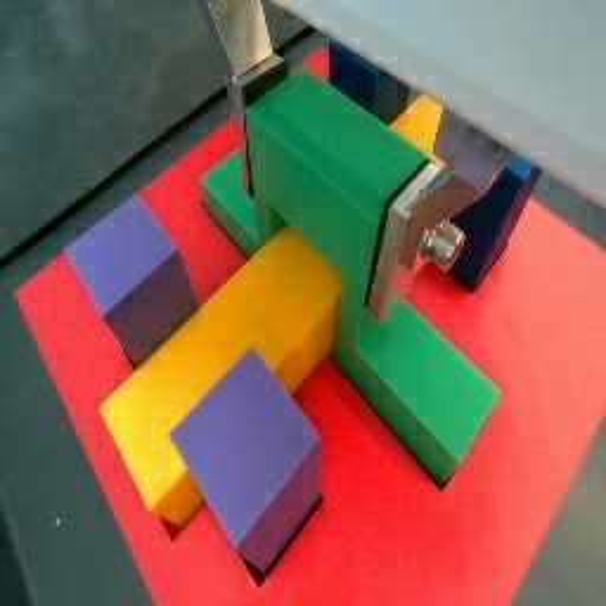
Prompt: How far is the point at (114, 207) away from the point at (370, 320) (mm)?
Response: 229

Prompt: The point at (169, 467) from the point at (221, 363), distance (mm)?
Response: 32

Prompt: how far between the point at (403, 533) and the point at (221, 169)
Report lengths in mm.
Response: 162

Prompt: From the camera, how far is the point at (221, 169) (mm)?
Response: 207

Prompt: farther from camera: the point at (114, 207) or the point at (370, 320)?
Response: point at (114, 207)

Prompt: 200 millimeters — is the point at (403, 533) closer than that to the camera? Return a boolean.
Response: True

Prompt: What's the camera depth reading for the point at (169, 467) (mm)?
Response: 125

